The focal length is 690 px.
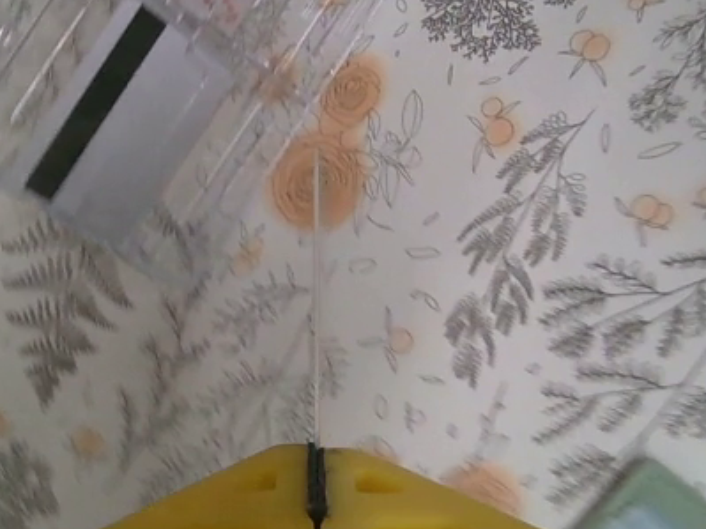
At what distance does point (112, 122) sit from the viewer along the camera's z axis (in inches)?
10.47

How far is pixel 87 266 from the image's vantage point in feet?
1.056

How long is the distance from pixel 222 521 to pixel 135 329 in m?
0.248

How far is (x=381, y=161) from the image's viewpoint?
0.285 metres

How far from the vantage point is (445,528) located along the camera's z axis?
7.2 centimetres

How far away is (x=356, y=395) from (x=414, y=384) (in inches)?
0.91

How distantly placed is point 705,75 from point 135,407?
0.853ft

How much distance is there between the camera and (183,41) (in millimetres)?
272

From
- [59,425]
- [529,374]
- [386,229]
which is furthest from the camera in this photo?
[59,425]

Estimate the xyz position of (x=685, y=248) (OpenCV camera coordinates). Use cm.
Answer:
(11.3, -0.6, 24.2)

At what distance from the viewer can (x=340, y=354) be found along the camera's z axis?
0.272 m

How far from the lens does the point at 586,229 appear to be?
25.3cm

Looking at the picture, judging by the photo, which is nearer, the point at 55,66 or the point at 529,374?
the point at 529,374

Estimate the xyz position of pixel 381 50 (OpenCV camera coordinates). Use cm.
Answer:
(1.2, -9.3, 29.6)

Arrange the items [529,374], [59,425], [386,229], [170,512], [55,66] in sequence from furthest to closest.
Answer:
[55,66], [59,425], [386,229], [529,374], [170,512]

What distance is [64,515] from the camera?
0.972 feet

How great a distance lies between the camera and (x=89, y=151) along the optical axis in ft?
0.869

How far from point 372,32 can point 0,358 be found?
9.26 inches

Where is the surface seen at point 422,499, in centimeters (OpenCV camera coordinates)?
(0.7, 2.6, 7.7)

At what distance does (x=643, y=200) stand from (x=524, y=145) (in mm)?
47

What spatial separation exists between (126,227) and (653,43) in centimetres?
22.3

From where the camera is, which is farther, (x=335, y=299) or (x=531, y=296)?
(x=335, y=299)

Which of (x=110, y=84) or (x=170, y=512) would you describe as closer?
(x=170, y=512)
